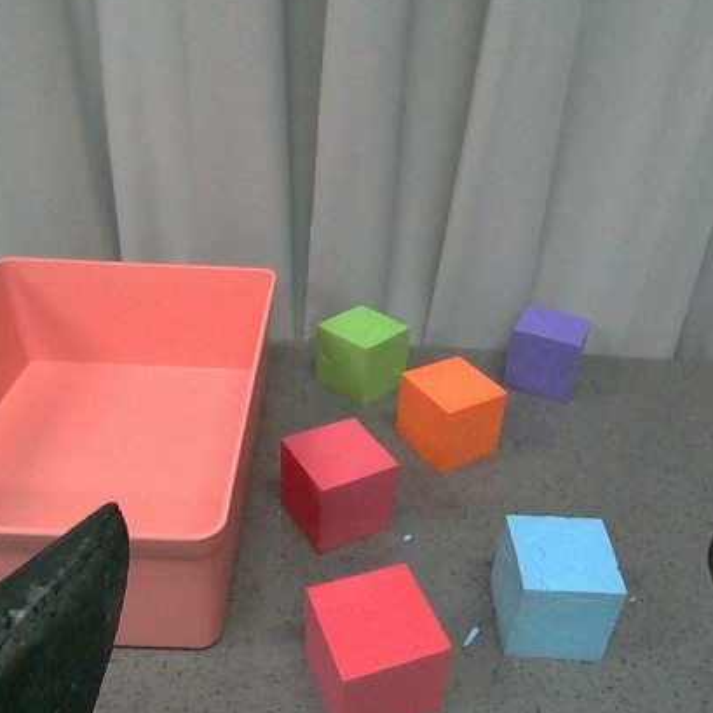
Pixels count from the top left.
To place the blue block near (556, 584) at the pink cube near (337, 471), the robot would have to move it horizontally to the left in the image.
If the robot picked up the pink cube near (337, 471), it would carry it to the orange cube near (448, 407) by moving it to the right in the frame.
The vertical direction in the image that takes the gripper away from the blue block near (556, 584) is up.
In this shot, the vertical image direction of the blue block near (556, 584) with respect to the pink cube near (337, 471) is down.
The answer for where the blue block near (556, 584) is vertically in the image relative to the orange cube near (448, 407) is down.
